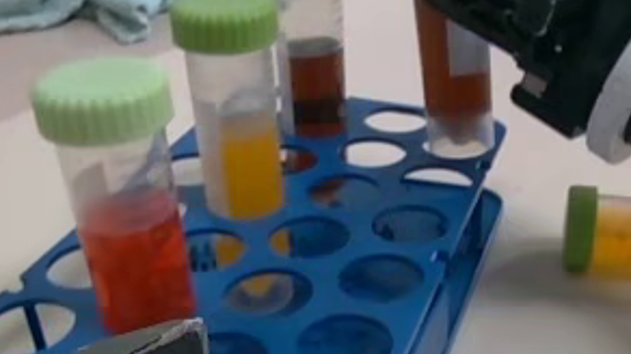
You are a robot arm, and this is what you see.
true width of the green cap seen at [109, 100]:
3.3 cm.
